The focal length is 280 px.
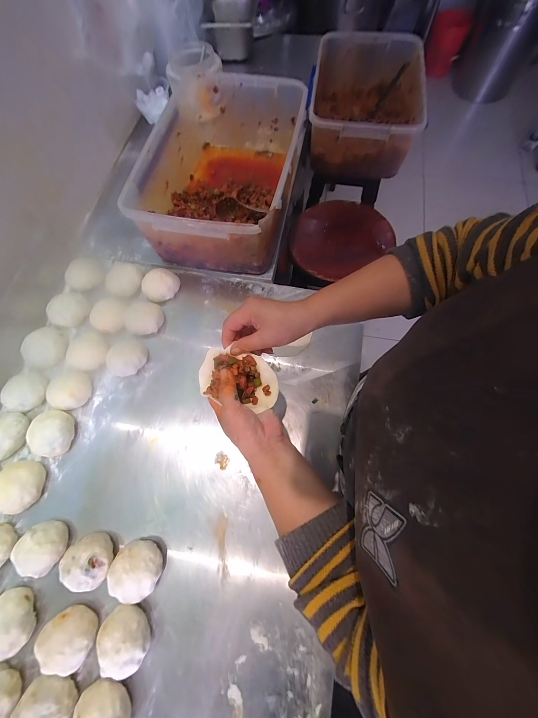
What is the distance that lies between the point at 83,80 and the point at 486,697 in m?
1.057

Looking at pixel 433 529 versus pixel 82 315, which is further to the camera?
pixel 82 315

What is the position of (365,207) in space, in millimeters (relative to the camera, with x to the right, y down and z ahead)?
(280, -439, 801)

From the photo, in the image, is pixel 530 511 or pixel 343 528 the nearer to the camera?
pixel 530 511

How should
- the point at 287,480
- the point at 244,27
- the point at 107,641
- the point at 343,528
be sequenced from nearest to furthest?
the point at 343,528
the point at 287,480
the point at 107,641
the point at 244,27

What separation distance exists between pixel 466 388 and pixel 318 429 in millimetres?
345

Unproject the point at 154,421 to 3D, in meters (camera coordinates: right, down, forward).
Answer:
(-0.217, 0.119, 0.524)

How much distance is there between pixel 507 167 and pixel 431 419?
96.0 centimetres

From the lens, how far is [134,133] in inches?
31.87

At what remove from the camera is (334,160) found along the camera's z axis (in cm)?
80.4

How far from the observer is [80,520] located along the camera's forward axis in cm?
47.4

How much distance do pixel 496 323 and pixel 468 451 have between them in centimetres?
9.0

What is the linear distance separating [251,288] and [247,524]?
0.461m

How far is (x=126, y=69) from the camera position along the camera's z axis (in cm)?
72.2

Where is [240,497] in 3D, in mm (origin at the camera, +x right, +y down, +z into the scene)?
(-49, 235, 470)

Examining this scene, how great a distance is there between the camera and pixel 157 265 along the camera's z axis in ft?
2.124

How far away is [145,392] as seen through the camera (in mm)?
546

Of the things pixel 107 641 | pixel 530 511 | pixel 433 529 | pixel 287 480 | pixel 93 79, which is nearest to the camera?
pixel 530 511

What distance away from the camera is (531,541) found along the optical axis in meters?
0.126

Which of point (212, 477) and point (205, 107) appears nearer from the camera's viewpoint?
point (212, 477)

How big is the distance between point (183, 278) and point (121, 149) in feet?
1.536

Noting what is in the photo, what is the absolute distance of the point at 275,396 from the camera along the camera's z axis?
37.5 centimetres

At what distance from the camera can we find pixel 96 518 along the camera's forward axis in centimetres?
47.5
